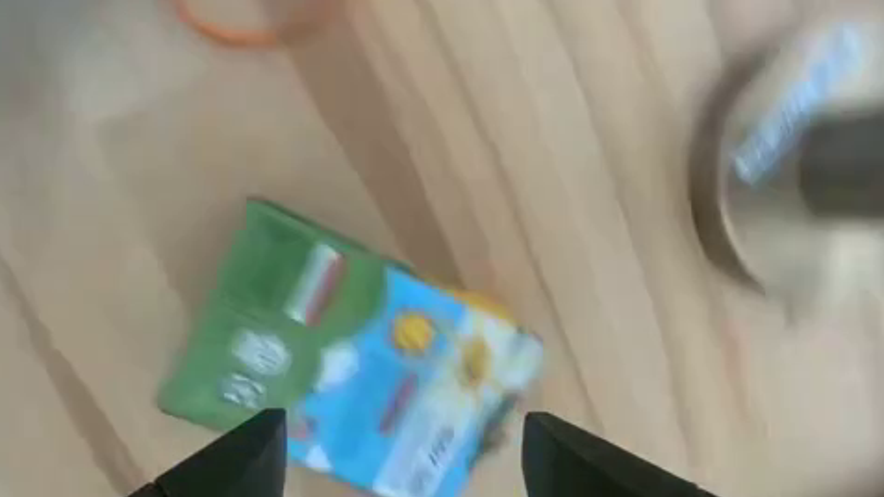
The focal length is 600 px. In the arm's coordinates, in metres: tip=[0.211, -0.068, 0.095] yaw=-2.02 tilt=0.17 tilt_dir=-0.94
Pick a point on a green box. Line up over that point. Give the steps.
Green box: pixel (351, 379)
Where the gripper would land: (374, 335)
Gap right in the picture ≈ -0.008 m
Gap up in the picture ≈ -0.014 m
Picture right, in the arm's axes = (cos(yaw), sin(yaw)) = (cos(-2.02), sin(-2.02)) = (-0.434, -0.901)
Picture up, in the arm's axes = (-sin(yaw), cos(yaw)) = (0.901, -0.434)
Move = gap right · picture right + gap up · picture up = -0.008 · (-0.434, -0.901) + (-0.014) · (0.901, -0.434) = (-0.009, 0.013) m
New position = tip + move = (0.211, -0.068) + (-0.009, 0.013) = (0.202, -0.055) m
Distance to move = √((-0.009)² + 0.013²) = 0.016 m
Lined up already (within 0.02 m)? 0.016 < 0.02, so yes
